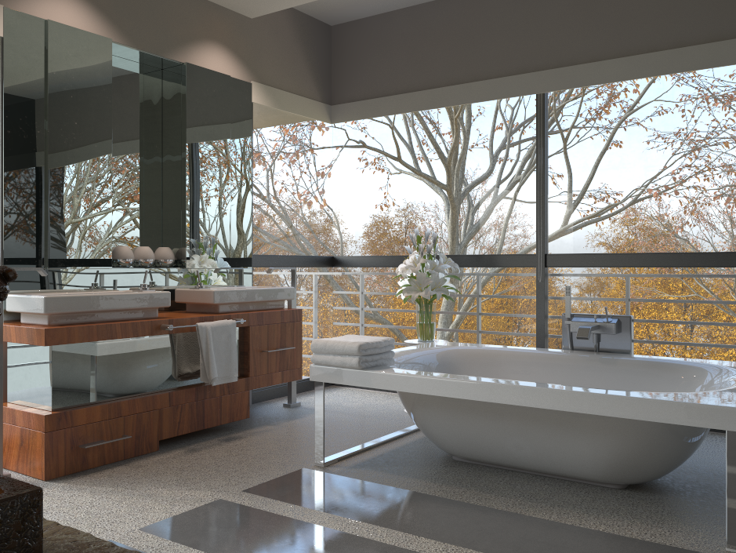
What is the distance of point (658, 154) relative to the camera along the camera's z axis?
6.01 meters

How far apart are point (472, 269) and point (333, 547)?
41.5m

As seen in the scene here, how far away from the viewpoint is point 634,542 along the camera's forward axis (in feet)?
8.27

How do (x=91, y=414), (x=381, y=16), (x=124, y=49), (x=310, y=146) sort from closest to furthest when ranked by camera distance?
(x=91, y=414)
(x=124, y=49)
(x=381, y=16)
(x=310, y=146)

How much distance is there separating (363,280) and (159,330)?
7.01 metres

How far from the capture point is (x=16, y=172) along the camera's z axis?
141 inches

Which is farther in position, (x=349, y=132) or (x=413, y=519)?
(x=349, y=132)

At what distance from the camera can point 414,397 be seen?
3441mm

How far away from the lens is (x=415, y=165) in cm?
2007

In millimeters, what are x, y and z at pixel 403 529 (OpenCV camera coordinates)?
(134, 956, 2648)

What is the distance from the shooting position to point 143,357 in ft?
12.2

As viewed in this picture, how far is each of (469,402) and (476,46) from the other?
2.88 meters

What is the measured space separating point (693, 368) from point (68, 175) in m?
3.45

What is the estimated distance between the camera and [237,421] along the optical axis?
4477 millimetres

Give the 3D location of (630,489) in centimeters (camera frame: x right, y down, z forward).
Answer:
(117, 95, 312)

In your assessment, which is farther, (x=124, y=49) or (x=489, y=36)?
(x=489, y=36)

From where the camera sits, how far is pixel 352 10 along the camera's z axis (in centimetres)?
542

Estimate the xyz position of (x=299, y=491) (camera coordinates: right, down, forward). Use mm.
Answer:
(-302, 950, 3089)

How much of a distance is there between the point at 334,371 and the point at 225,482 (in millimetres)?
716

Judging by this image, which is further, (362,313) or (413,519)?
(362,313)

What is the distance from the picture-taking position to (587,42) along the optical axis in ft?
15.0

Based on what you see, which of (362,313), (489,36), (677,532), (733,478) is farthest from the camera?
(362,313)

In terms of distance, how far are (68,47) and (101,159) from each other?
622mm
